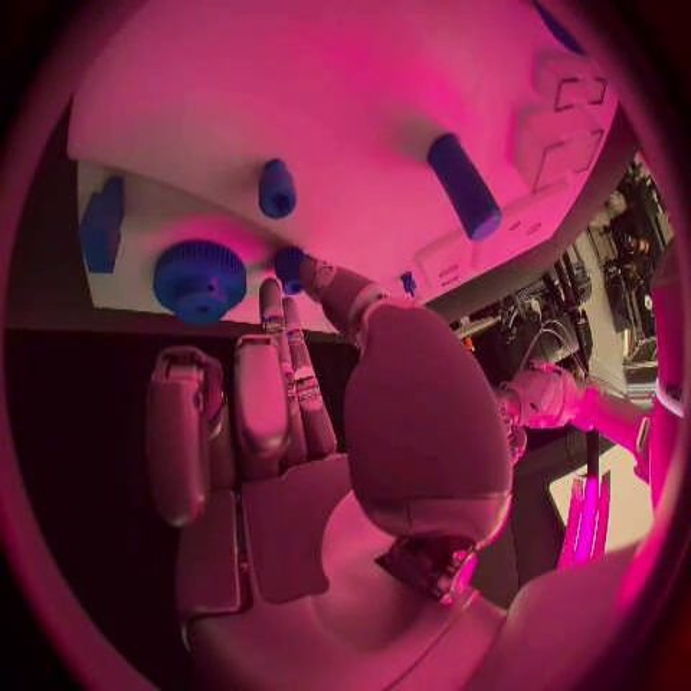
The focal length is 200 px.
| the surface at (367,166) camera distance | 2.7 in |
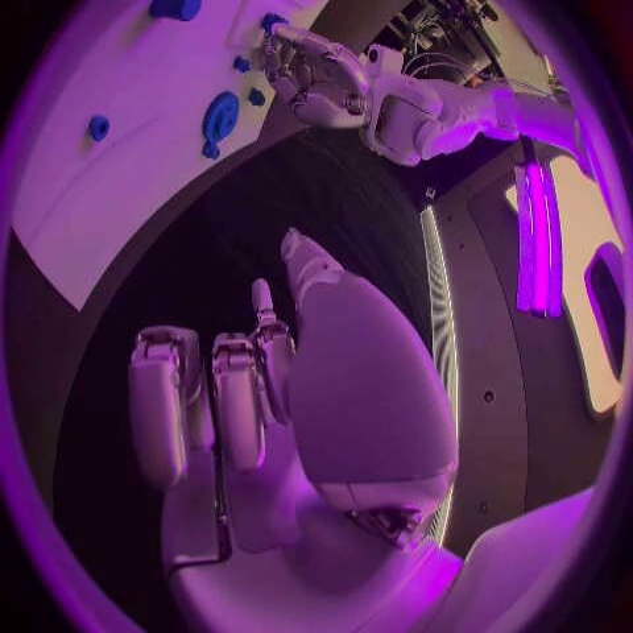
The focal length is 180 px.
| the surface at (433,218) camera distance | 80.5 in |
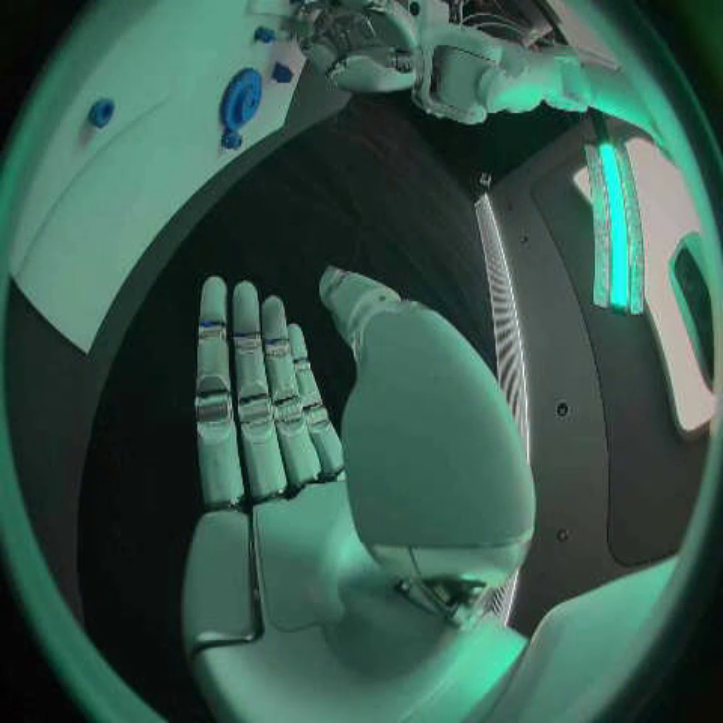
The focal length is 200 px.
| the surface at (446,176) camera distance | 70.3 in |
